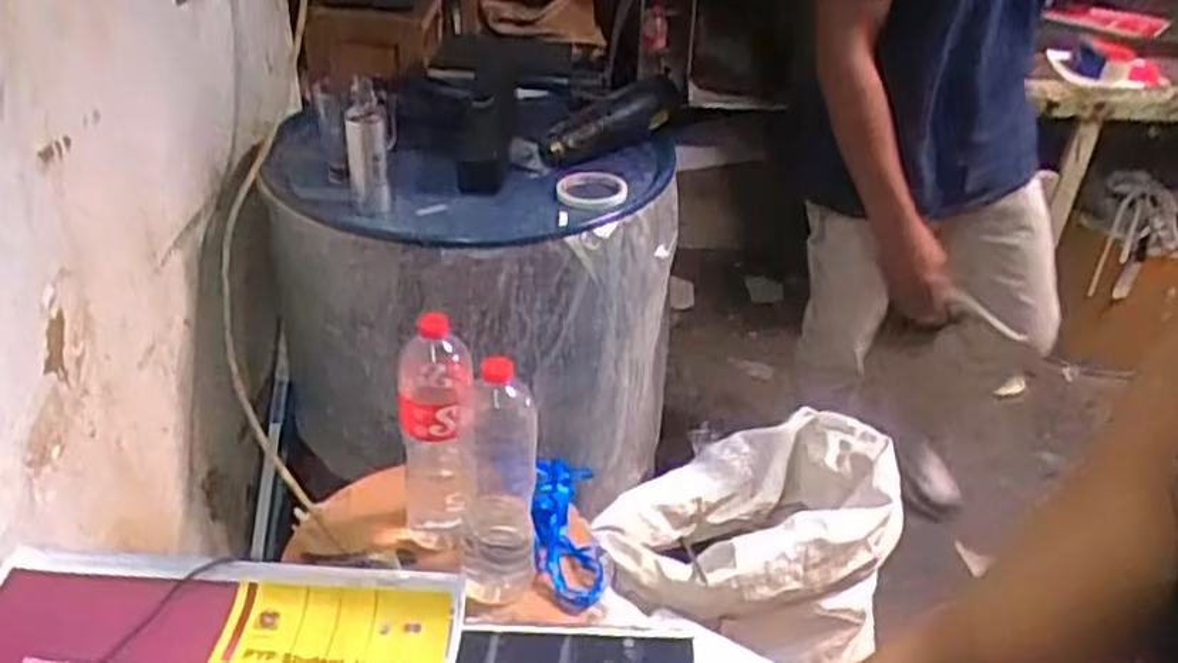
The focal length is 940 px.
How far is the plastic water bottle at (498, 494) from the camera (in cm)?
105.0
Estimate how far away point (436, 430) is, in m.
1.045
